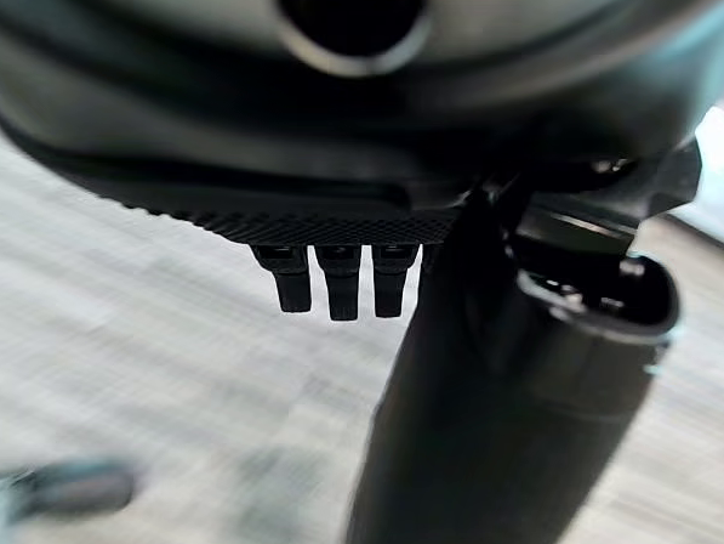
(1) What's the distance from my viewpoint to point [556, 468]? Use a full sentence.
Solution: In camera coordinates, point [556, 468] has a depth of 0.059 m.
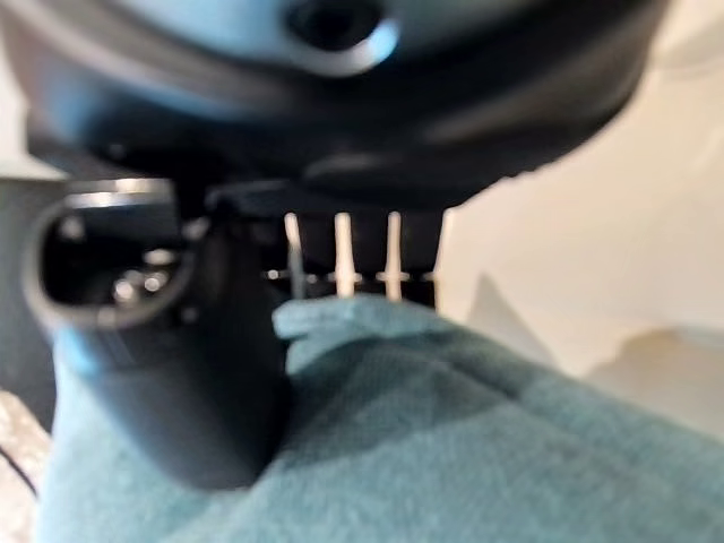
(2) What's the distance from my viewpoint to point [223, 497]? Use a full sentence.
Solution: In camera coordinates, point [223, 497] has a depth of 0.077 m.
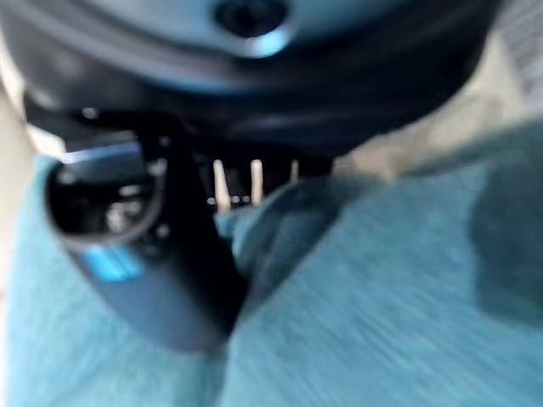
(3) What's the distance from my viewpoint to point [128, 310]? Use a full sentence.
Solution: In camera coordinates, point [128, 310] has a depth of 0.069 m.
